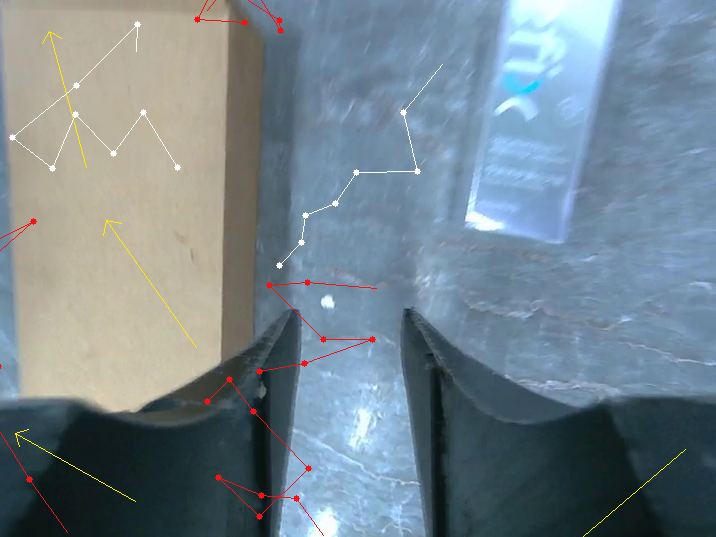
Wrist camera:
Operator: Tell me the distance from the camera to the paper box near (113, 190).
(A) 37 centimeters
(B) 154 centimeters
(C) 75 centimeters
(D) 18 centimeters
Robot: (D) 18 centimeters
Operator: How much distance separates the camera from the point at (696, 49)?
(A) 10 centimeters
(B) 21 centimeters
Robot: (B) 21 centimeters
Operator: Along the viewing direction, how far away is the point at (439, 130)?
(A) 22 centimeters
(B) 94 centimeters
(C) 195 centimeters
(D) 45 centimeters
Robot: (A) 22 centimeters
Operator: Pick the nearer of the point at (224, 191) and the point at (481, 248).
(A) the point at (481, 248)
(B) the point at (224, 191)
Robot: (B) the point at (224, 191)
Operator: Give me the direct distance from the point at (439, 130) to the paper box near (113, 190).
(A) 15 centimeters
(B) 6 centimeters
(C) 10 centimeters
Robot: (A) 15 centimeters
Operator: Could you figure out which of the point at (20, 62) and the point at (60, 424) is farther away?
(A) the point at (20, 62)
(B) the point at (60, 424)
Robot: (A) the point at (20, 62)
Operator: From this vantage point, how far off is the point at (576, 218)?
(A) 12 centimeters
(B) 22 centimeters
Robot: (B) 22 centimeters
